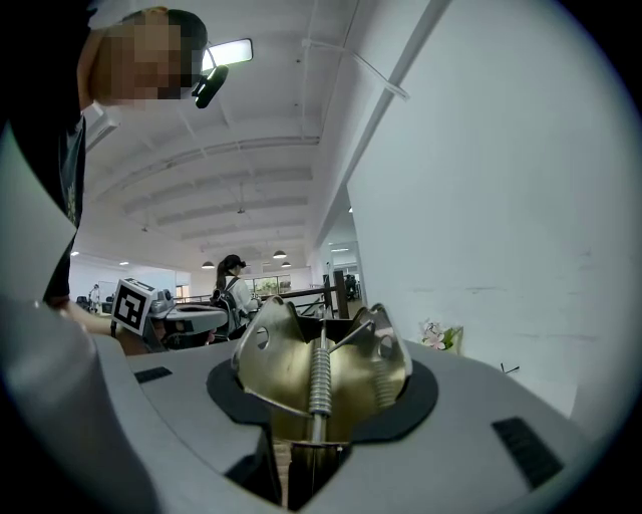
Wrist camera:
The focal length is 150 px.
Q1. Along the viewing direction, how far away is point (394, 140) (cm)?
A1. 72.1

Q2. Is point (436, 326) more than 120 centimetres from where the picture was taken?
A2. no

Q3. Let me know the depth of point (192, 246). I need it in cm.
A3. 532.8

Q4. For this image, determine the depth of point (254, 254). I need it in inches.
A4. 228.7

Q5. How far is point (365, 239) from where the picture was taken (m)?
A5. 1.304

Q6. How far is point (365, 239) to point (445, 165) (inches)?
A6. 34.8

